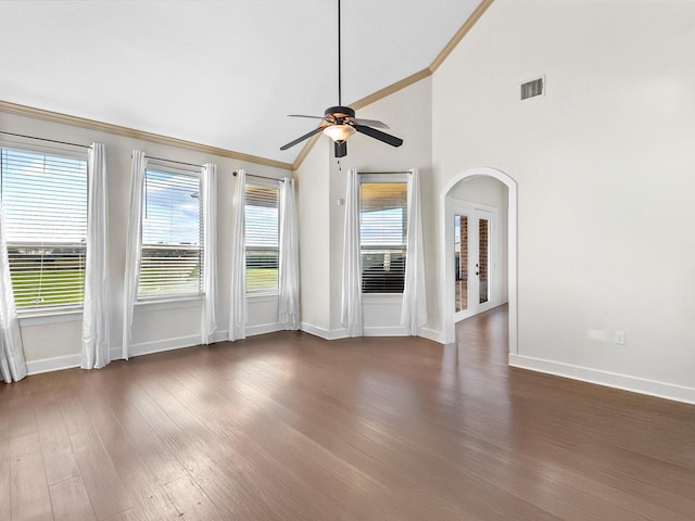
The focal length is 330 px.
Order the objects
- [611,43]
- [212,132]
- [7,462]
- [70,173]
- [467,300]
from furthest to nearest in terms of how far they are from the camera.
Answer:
[467,300] → [212,132] → [70,173] → [611,43] → [7,462]

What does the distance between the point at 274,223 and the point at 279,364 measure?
8.48 feet

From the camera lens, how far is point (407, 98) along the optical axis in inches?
194

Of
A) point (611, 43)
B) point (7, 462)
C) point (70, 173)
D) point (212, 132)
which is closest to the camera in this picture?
point (7, 462)

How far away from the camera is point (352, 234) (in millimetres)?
5062

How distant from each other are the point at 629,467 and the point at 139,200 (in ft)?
17.6

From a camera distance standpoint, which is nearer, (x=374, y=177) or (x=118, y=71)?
(x=118, y=71)

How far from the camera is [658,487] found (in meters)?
1.85

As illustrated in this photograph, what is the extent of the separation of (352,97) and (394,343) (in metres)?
3.77

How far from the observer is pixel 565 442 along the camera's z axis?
2.30 m

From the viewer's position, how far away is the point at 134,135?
14.1 ft

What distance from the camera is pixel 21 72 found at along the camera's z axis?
10.6ft

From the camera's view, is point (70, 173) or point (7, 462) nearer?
point (7, 462)

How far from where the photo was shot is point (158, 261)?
14.9 ft

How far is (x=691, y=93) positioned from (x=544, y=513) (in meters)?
3.57

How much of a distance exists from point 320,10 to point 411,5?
1.09 metres

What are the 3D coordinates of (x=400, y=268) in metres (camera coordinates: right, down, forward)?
(0.84, 0.13, 5.21)

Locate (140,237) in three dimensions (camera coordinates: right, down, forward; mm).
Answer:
(-2705, -305, 4285)

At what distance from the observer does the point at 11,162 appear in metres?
3.55

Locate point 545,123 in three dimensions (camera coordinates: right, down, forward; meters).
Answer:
(2.18, -1.51, 3.61)

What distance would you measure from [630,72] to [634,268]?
1.87 m

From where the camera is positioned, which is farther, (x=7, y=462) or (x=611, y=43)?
(x=611, y=43)

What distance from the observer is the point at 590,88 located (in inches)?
131
